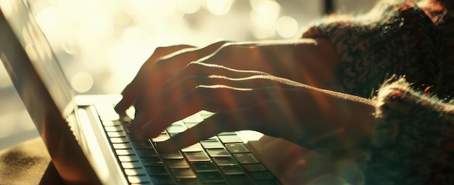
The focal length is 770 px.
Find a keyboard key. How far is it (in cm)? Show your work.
Pixel: (246, 158)
Edges: (233, 156), (259, 161)
Span in pixels = √((259 - 233)² + (161 - 156)²) = 26 px
Real span ≈ 1.6 cm
Distance = focal length × real span / span in pixels = 770 × 1.6 / 26 = 47.4 cm
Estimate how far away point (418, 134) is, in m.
0.436
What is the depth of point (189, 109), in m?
0.481
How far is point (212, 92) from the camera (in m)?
0.479
